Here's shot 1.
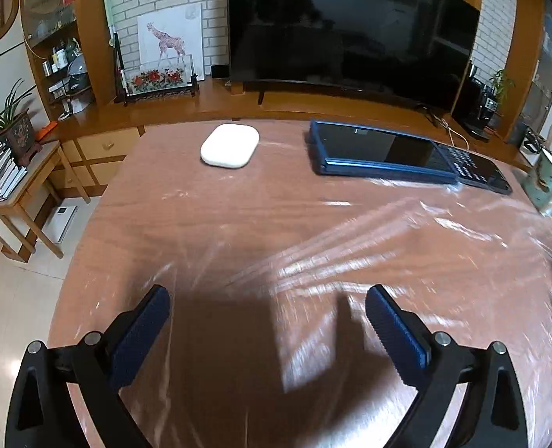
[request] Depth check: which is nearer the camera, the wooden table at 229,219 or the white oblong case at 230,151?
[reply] The wooden table
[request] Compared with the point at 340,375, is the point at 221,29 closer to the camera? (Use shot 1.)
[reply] No
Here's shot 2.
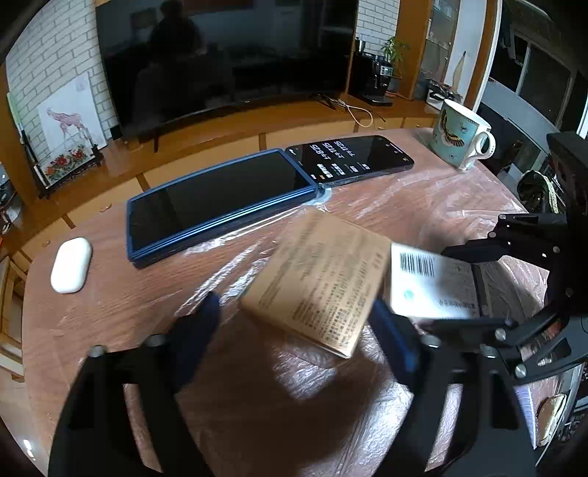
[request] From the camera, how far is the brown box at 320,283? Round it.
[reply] Approx. 8 cm
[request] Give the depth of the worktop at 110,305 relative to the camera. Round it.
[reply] Approx. 12 cm
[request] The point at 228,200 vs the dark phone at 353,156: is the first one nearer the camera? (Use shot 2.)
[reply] Yes
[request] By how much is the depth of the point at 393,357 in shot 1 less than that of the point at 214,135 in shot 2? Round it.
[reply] 76 cm
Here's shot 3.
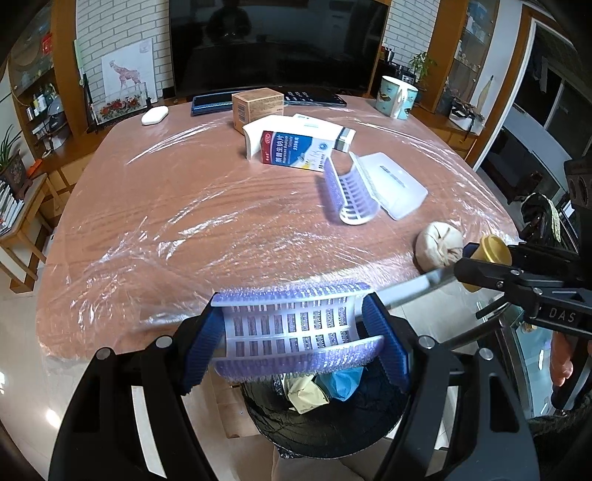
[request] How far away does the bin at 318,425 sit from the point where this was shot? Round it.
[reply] Approx. 29 cm
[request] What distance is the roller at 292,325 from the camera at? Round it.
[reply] Approx. 10 cm
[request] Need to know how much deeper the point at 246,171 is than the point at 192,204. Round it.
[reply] Approx. 4 cm
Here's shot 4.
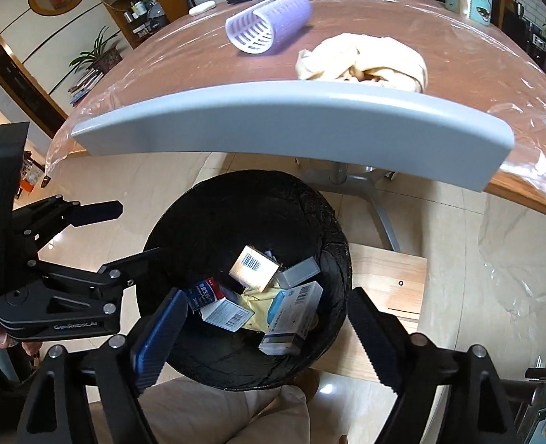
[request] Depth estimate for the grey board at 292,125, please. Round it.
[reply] Approx. 9 cm
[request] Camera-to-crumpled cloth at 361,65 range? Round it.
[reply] Approx. 8 cm
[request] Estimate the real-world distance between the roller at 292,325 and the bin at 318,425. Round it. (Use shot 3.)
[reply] Approx. 34 cm
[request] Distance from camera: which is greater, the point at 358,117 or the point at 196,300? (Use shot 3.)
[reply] The point at 358,117
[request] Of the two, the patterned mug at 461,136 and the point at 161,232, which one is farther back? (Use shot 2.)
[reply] The patterned mug at 461,136
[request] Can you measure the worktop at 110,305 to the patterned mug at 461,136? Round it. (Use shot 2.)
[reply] Approx. 43 cm
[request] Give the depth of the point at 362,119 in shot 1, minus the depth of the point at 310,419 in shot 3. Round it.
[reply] 60 cm
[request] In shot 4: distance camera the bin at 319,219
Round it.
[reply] Approx. 25 cm
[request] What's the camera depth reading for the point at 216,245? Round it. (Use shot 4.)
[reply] Approx. 34 cm
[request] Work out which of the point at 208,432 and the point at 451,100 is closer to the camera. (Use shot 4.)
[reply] The point at 451,100
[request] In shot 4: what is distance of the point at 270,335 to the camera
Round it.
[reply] Approx. 25 cm
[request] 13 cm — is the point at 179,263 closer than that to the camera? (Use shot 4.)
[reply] No
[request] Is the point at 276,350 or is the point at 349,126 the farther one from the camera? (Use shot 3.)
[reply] The point at 349,126
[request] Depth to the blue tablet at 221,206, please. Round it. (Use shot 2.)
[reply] Approx. 16 cm
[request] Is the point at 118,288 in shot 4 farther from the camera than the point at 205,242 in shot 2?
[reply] No
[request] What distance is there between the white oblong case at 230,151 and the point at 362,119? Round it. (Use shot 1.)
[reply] Approx. 92 cm
